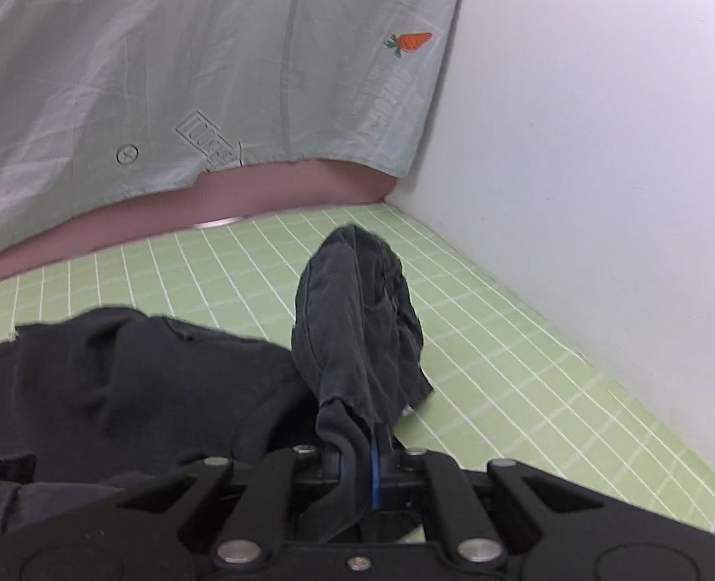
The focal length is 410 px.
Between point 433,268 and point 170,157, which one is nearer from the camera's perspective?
point 170,157

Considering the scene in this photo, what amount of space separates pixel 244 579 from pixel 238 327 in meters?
0.374

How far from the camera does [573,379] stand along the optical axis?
16.48 inches

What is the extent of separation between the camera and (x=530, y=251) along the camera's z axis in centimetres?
49.4

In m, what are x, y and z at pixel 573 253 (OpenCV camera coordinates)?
(0.255, -0.049, 0.443)

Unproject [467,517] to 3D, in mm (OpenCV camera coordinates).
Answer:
(19, 39, 63)

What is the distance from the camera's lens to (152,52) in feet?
1.222

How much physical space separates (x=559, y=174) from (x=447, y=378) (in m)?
0.274

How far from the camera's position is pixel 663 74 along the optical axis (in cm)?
29.0

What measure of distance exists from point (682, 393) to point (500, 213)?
0.325 metres

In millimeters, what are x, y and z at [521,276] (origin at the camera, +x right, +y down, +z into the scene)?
(215, -21, 514)

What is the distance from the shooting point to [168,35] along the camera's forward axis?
0.370 metres

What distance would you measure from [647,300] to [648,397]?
0.115 metres

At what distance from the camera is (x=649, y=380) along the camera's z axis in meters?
0.375

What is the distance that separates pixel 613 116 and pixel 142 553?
1.620 feet

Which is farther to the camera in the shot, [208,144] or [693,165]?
[208,144]

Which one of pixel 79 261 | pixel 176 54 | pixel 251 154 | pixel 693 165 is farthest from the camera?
pixel 251 154

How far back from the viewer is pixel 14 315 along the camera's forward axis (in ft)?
1.167

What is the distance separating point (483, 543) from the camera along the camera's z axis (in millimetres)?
54

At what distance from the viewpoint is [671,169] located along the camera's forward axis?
31.4 cm

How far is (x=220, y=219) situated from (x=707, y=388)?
2.153 feet

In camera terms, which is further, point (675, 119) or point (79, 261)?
point (79, 261)

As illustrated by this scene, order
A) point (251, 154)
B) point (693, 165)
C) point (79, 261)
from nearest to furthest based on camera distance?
1. point (693, 165)
2. point (79, 261)
3. point (251, 154)
